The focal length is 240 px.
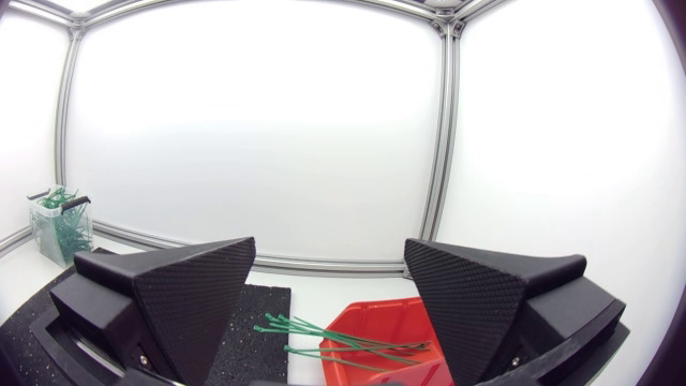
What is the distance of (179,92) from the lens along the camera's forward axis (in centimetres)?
53.2

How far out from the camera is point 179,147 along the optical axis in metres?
0.56

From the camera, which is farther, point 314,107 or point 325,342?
point 314,107

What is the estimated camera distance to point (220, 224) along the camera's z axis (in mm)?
612

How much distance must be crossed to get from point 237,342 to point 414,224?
55.0cm

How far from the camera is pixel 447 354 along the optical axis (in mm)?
69

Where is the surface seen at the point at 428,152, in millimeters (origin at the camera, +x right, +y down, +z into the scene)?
(265, -78, 640)

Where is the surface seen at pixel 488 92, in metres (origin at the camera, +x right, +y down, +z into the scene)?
(0.349, -0.198, 0.443)

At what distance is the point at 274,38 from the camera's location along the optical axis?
0.54 meters

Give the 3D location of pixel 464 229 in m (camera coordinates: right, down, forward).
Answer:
(0.312, 0.117, 0.511)

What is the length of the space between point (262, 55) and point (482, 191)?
0.62 meters

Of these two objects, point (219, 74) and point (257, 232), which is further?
point (257, 232)

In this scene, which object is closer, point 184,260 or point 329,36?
point 184,260

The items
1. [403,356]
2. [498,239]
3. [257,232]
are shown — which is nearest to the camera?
[403,356]

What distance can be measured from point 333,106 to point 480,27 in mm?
445

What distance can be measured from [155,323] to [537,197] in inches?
18.64

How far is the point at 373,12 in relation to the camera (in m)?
0.55

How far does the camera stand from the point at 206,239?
614 mm

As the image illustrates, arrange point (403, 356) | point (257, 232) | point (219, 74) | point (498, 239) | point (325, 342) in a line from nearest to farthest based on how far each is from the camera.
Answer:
point (325, 342) < point (403, 356) < point (498, 239) < point (219, 74) < point (257, 232)

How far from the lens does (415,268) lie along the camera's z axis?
10.1 cm

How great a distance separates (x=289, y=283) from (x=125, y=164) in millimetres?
606

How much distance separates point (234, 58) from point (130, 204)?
1.785 feet

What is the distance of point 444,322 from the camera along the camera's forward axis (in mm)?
74
